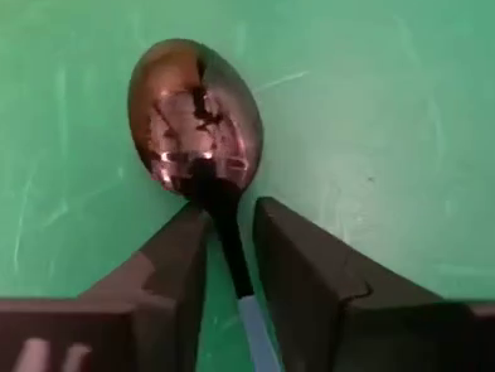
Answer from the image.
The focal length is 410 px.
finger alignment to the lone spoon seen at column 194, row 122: Left by 1.1 centimeters; up by 2.7 centimeters
